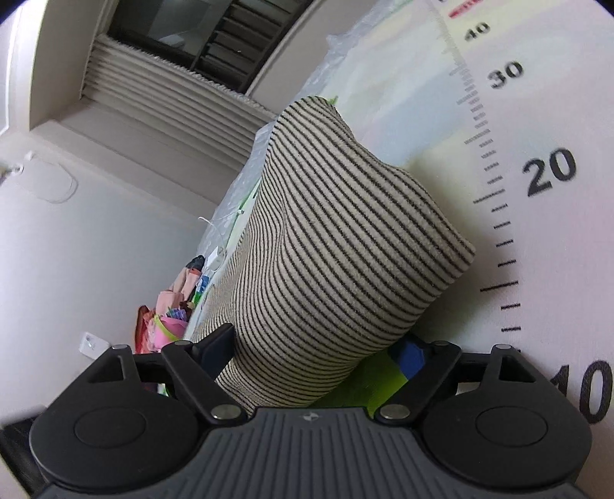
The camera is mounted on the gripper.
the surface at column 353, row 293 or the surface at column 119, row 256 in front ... The surface at column 353, row 293.
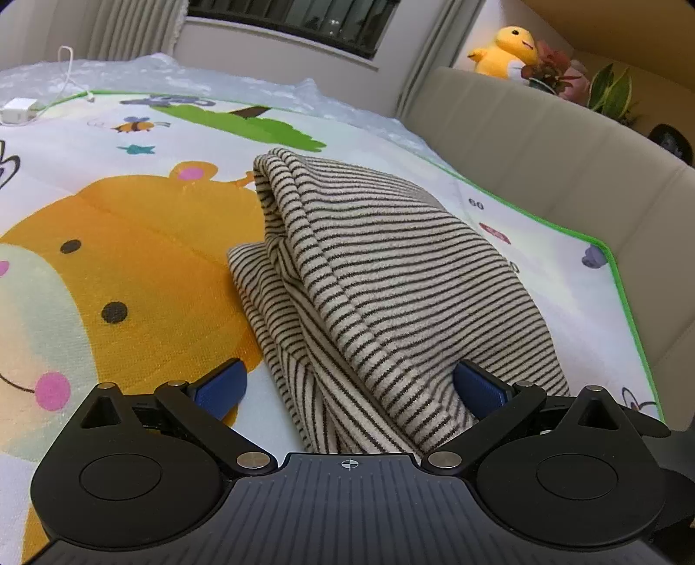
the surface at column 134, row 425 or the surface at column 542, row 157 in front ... The surface at column 134, row 425.
